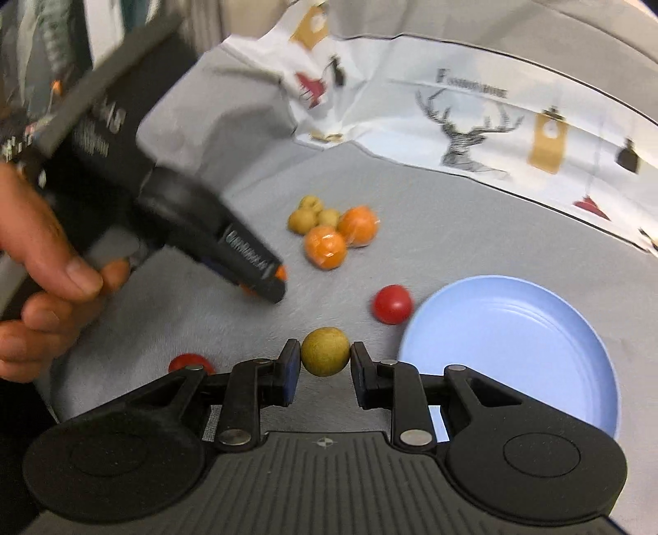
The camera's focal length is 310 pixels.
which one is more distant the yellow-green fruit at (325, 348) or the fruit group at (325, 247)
fruit group

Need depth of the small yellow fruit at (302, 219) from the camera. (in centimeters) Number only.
31.2

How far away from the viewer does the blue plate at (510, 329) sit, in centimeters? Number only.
22.7

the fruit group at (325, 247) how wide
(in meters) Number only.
0.042

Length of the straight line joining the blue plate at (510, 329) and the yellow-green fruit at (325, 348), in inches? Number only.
7.2

